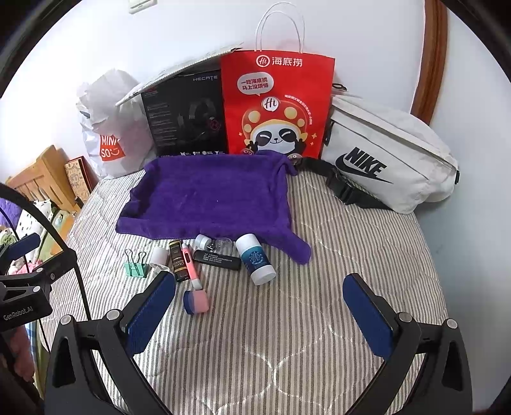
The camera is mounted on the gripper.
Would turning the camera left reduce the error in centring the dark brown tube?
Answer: Yes.
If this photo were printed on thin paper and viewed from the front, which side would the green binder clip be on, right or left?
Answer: Left.
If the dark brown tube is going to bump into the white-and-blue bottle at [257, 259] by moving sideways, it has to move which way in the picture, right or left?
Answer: Right.
